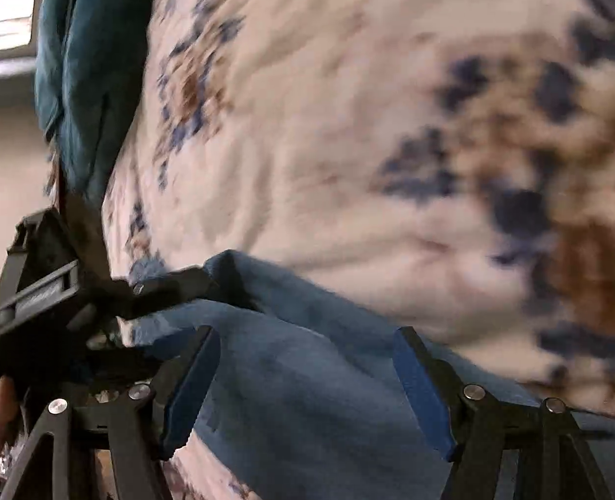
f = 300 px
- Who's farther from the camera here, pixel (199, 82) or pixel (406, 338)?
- Pixel (199, 82)
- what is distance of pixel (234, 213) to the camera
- Around 9.4 inches
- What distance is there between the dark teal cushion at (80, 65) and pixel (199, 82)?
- Around 10.9 inches
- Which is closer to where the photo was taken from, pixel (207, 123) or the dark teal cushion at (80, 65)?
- Pixel (207, 123)
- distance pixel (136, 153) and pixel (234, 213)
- Around 13.1 inches
